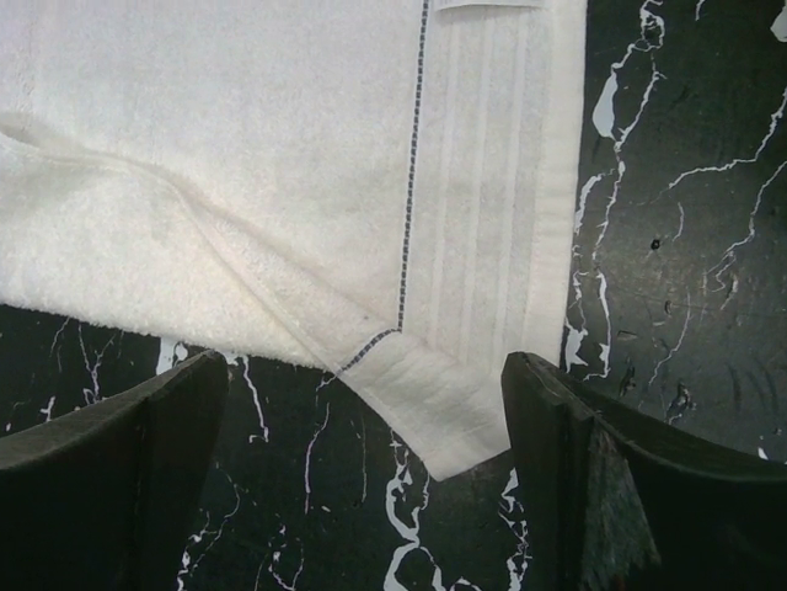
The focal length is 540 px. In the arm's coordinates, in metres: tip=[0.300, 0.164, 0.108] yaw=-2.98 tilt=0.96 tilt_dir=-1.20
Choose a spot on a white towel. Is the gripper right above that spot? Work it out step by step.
White towel: at (260, 177)
Where the gripper would land: (426, 350)
Gap right in the picture: about -0.084 m
Gap up in the picture: about 0.084 m
Picture right, in the arm's axes = (cos(yaw), sin(yaw)) = (cos(-2.98), sin(-2.98)) = (-0.987, -0.161)
Picture up, in the arm's axes = (-sin(yaw), cos(yaw)) = (0.161, -0.987)
Move = gap right * picture right + gap up * picture up = -0.084 * (-0.987, -0.161) + 0.084 * (0.161, -0.987) = (0.096, -0.069) m
New position = tip + move = (0.300, 0.164) + (0.096, -0.069) = (0.396, 0.095) m
Distance to move = sqrt(0.096^2 + (-0.069)^2) = 0.118 m
Lined up (within 0.02 m)? 0.118 >= 0.02, so no
